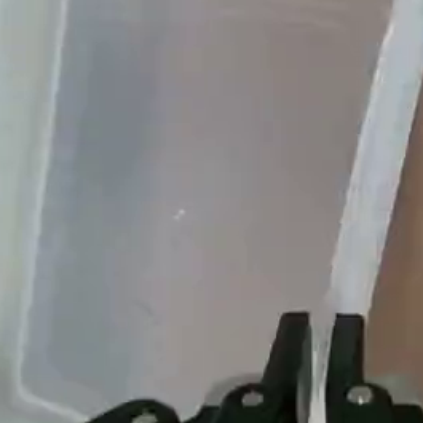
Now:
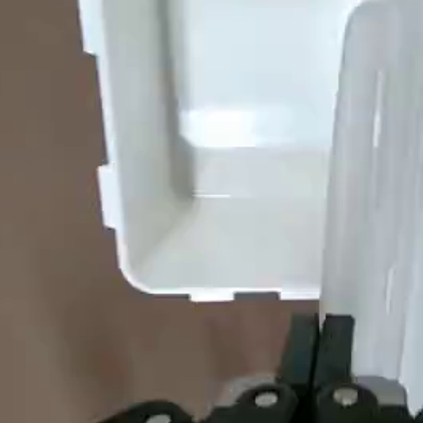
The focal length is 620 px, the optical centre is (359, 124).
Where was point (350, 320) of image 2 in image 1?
on the gripper
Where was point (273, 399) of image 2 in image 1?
on the gripper
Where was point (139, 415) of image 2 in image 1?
on the gripper
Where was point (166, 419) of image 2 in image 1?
on the gripper
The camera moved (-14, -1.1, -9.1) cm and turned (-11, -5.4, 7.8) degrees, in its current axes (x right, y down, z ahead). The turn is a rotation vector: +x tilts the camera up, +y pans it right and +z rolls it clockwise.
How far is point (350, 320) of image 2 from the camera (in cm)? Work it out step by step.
Match in image 1: it moves with the camera, so can't triangulate
Estimated depth ≈ 14.4 cm
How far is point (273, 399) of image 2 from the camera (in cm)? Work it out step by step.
Match in image 1: it moves with the camera, so can't triangulate
Estimated depth ≈ 10.9 cm
